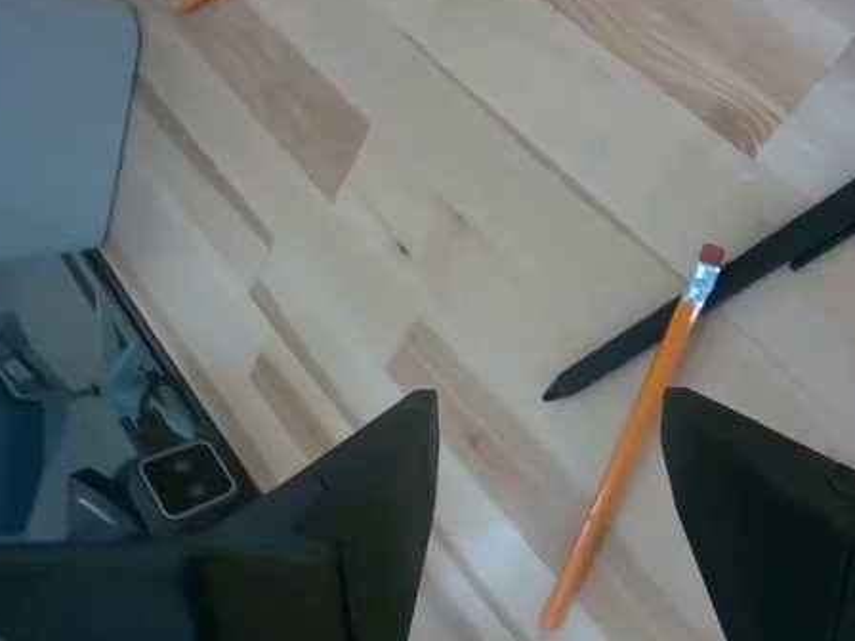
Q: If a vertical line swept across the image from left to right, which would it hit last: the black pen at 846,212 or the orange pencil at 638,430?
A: the black pen
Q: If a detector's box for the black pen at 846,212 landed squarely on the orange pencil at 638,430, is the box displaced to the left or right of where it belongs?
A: left
